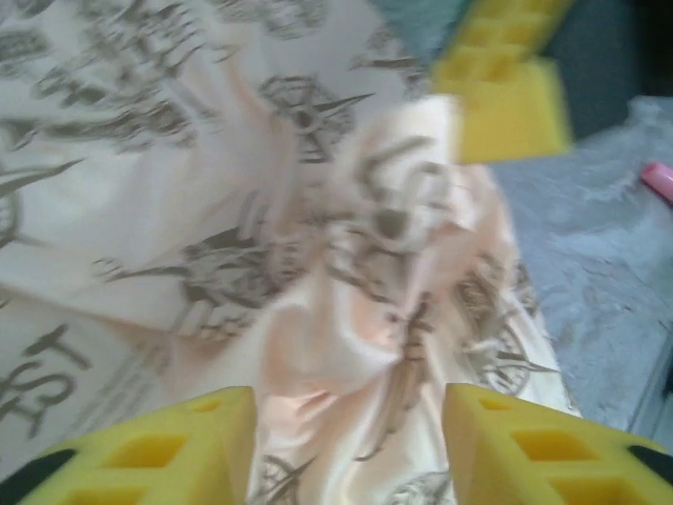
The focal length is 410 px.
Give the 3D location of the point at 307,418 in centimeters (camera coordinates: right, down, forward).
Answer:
(-1.7, 8.4, 21.0)

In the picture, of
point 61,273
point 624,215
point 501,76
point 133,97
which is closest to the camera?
point 501,76

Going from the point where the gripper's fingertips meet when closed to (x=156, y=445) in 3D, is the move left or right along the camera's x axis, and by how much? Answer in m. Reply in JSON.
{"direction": "left", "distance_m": 0.034}

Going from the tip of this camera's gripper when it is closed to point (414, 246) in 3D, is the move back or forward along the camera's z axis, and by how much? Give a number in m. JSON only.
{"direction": "forward", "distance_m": 0.046}

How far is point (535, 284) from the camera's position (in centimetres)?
31.5

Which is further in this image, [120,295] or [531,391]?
[531,391]

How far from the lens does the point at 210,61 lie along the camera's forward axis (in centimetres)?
26.8

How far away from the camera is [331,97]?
30.1 centimetres

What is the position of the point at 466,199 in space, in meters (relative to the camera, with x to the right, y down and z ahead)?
(0.047, -0.020, 0.156)

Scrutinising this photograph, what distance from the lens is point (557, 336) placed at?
305mm

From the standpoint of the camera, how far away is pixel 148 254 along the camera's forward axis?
0.212 metres

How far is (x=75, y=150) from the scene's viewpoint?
21.5cm

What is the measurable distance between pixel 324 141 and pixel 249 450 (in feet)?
0.745

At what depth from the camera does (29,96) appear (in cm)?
21.9

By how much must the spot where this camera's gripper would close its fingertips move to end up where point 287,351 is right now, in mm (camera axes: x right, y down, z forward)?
(-22, 3, 67)

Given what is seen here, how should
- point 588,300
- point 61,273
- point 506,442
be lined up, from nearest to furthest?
point 506,442 → point 61,273 → point 588,300

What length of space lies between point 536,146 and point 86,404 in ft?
0.686

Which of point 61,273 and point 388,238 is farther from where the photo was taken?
point 61,273

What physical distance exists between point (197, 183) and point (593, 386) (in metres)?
0.309

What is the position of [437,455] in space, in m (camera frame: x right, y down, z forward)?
(0.045, 0.095, 0.193)

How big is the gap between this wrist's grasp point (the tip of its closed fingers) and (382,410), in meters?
0.119

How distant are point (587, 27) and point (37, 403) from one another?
0.808 feet

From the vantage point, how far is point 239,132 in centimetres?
25.7

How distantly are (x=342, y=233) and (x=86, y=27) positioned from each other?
0.724 ft

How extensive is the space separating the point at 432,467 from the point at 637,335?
254 mm

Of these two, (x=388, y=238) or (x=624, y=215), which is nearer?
(x=388, y=238)

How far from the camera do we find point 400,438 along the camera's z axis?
0.197 meters
